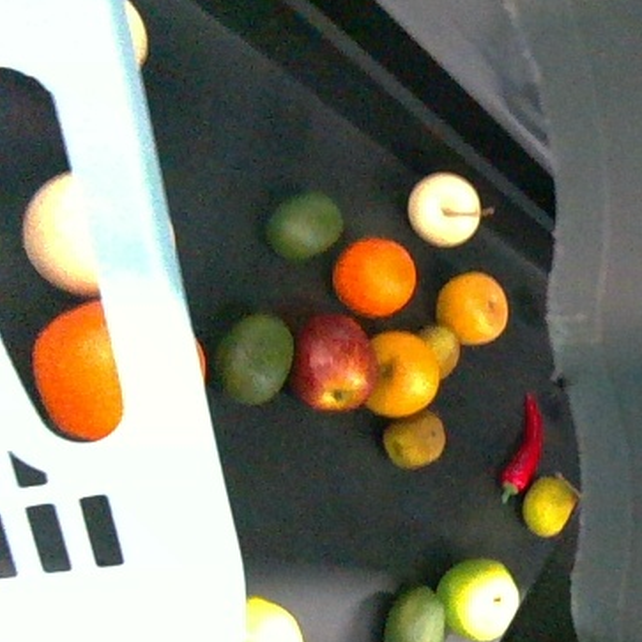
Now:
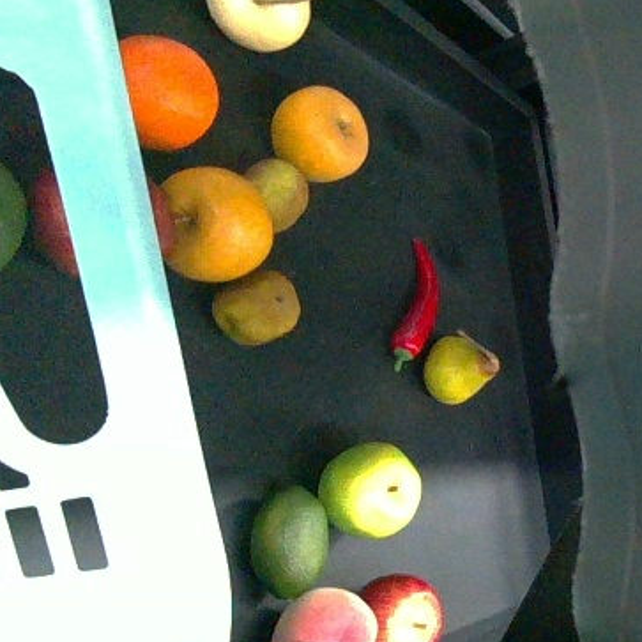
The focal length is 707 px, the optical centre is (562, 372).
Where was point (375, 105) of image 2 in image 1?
[514, 287]
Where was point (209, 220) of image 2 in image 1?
[398, 371]
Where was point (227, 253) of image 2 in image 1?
[405, 396]
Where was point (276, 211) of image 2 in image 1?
[440, 366]
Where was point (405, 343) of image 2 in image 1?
[513, 479]
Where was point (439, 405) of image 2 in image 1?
[532, 536]
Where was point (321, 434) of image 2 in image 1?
[445, 545]
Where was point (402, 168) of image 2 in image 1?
[527, 339]
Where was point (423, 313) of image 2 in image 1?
[528, 455]
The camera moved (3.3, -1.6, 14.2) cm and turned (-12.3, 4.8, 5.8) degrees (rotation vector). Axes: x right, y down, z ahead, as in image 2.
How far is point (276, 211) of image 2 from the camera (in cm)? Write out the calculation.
Same point in image 1: (440, 366)
Lens distortion: small
Corrected for the turn = (440, 366) rotated by (12.3, -4.8, -5.8) degrees = (366, 226)
Shift in x = 366 - 276 = 90 px
Pixels from centre = 366 - 562 = -196 px
Depth = (focal length × move right - pixels from centre × move ahead) / shift = (707 × 3.3 - (-196) × 14.2) / 90 = (2333.1 - (-2783.2)) / 90 = 5116.3 / 90 = 56.8 cm
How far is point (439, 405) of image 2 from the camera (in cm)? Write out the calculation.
Same point in image 1: (532, 536)
Lens distortion: small
Corrected for the turn = (532, 536) rotated by (12.3, -4.8, -5.8) degrees = (483, 387)
Shift in x = 483 - 439 = 44 px
Pixels from centre = 483 - 562 = -79 px
Depth = (focal length × move right - pixels from centre × move ahead) / shift = (707 × 3.3 - (-79) × 14.2) / 44 = (2333.1 - (-1121.8)) / 44 = 3454.9 / 44 = 78.5 cm
